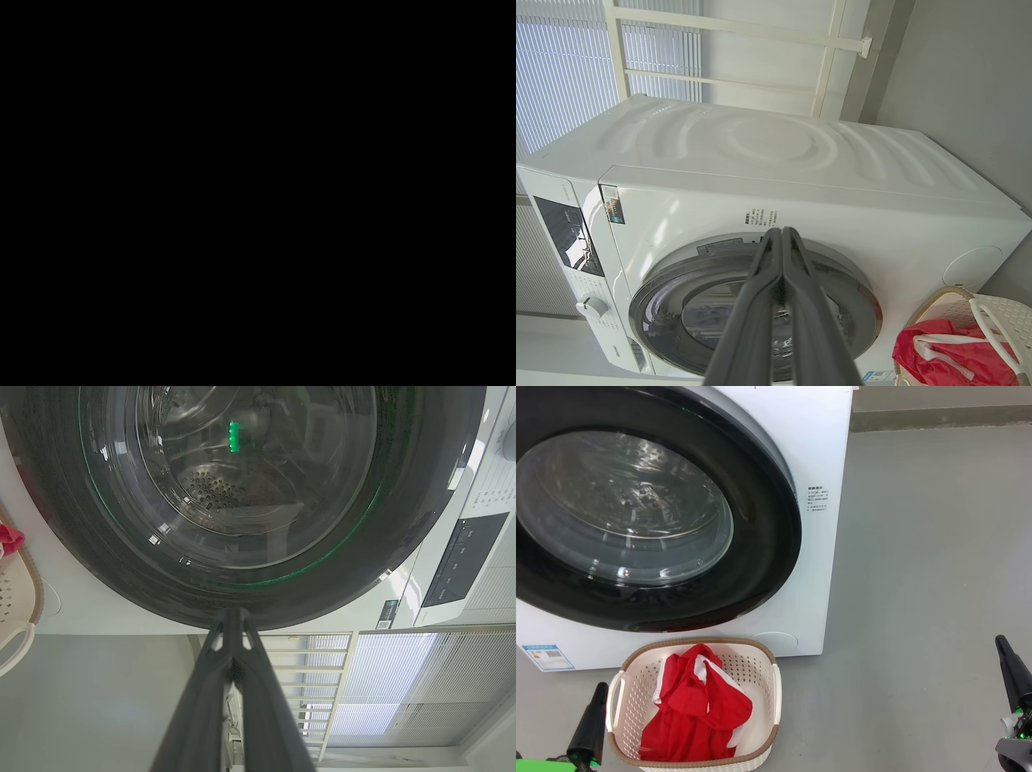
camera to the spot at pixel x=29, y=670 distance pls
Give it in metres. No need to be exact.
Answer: 0.49m.
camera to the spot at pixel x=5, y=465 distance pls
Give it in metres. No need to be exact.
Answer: 0.31m.
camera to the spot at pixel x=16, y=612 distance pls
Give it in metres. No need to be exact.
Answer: 0.38m.
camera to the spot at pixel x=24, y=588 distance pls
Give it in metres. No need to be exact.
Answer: 0.38m.
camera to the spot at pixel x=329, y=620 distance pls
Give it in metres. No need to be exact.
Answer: 0.44m.
